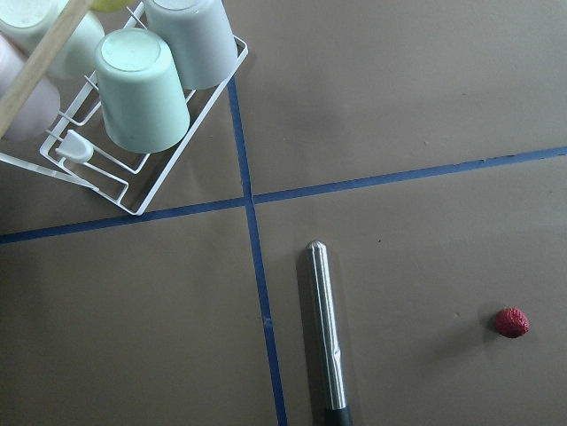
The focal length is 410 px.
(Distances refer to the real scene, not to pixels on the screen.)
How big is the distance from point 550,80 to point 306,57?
27.7 centimetres

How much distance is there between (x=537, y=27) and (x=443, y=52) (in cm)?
11.3

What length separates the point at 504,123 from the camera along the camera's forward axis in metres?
0.460

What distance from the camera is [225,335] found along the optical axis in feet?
1.459

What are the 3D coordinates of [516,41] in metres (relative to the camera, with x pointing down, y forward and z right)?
(-0.198, 0.466, 0.264)

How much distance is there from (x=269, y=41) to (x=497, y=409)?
47.3cm

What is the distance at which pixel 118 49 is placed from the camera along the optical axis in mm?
308

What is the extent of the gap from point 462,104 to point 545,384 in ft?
1.039

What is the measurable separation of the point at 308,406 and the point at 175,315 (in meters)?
0.172

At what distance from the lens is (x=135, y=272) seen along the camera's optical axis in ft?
1.477

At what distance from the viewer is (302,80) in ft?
1.526

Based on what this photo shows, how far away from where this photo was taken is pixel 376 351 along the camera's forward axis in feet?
1.452

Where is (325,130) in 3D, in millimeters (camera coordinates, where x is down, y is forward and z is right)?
(-94, 461, 46)

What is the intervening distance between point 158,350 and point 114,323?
5.5 cm

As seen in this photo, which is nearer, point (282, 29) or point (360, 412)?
point (360, 412)

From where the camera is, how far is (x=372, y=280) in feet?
1.471

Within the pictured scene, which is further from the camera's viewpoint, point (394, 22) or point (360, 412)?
point (394, 22)

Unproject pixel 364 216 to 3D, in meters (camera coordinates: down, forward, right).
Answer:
(0.002, 0.454, 0.089)

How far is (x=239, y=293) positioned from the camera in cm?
44.8

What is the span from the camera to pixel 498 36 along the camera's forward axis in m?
0.467
